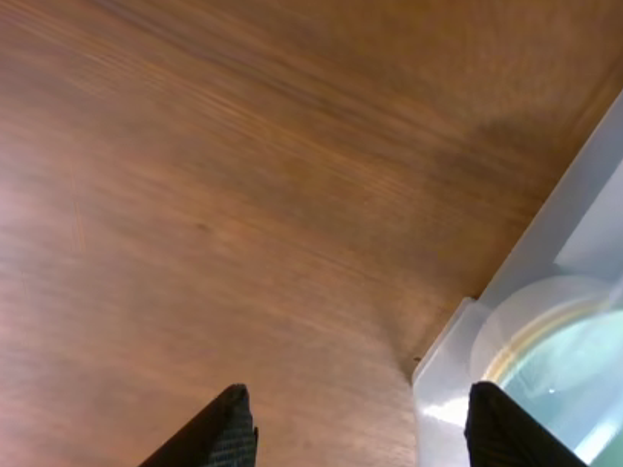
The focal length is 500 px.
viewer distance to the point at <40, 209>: 10.5 inches
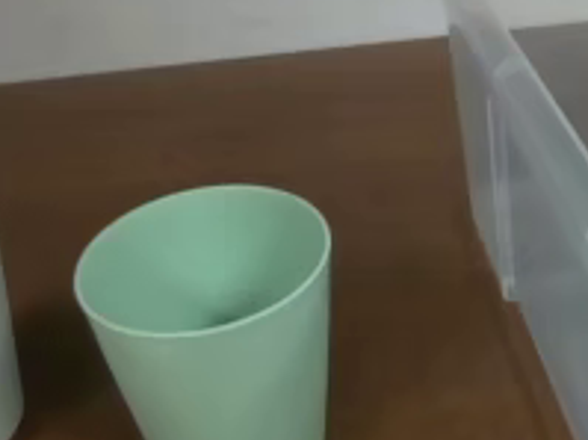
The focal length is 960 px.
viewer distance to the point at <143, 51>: 24.6 inches
